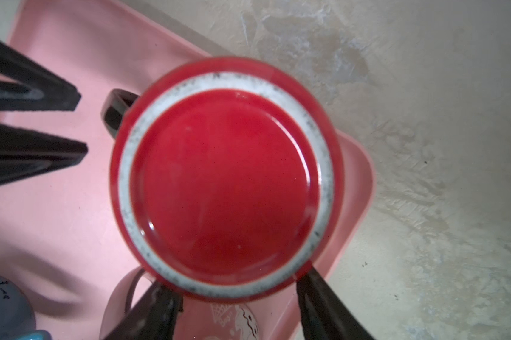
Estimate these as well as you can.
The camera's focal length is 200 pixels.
Prompt: What forward advance puts the fingertips level with the pink tray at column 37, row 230?
A) 233 millimeters
B) 59 millimeters
C) 117 millimeters
Response: B) 59 millimeters

Prompt: left or right of the jaws: the pink tray
A) right
B) left
Response: B) left

Prompt: For alignment with the red mug, what lateral step should the arm take?
Response: 3 millimeters to the left

Prompt: What's the distance from my viewpoint to the red mug?
A) 41 millimeters
B) 66 millimeters
Response: B) 66 millimeters

Prompt: up or down, tool frame, gripper line to the red mug, how far
A) 56 millimeters down
B) 56 millimeters up
Response: B) 56 millimeters up

